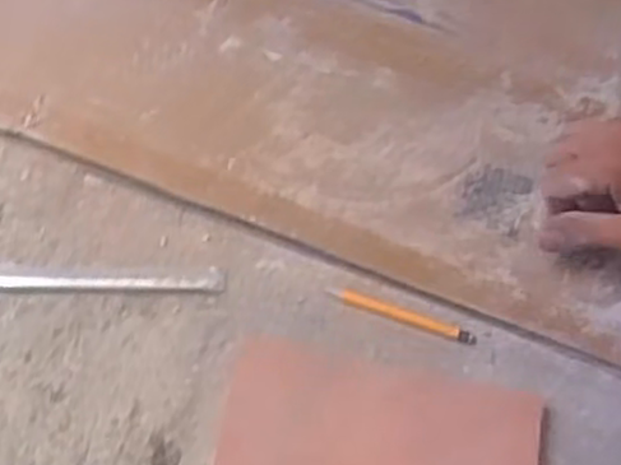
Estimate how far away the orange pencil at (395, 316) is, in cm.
64.1
